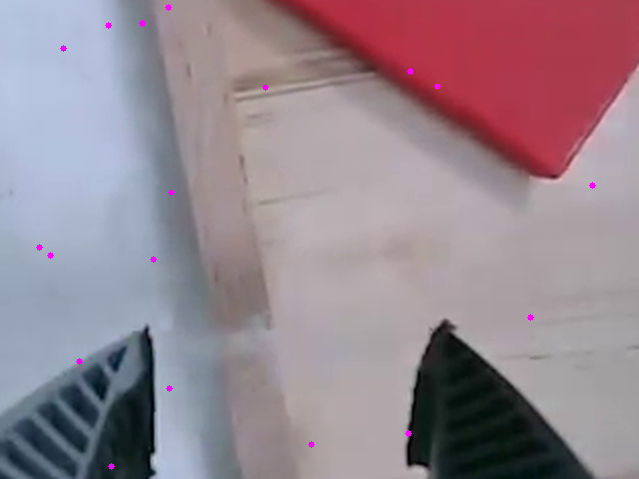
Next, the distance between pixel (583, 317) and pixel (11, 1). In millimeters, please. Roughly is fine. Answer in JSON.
{"result_mm": 109}
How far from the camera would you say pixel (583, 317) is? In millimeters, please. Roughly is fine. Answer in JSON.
{"result_mm": 162}
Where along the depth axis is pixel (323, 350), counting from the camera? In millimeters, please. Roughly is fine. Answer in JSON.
{"result_mm": 157}
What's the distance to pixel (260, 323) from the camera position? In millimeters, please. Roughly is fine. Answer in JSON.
{"result_mm": 151}
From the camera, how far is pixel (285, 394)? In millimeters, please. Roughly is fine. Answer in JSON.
{"result_mm": 157}
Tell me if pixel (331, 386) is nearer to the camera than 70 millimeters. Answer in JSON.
{"result": false}
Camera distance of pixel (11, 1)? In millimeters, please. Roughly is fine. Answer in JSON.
{"result_mm": 146}
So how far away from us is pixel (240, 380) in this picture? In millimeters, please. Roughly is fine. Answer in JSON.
{"result_mm": 153}
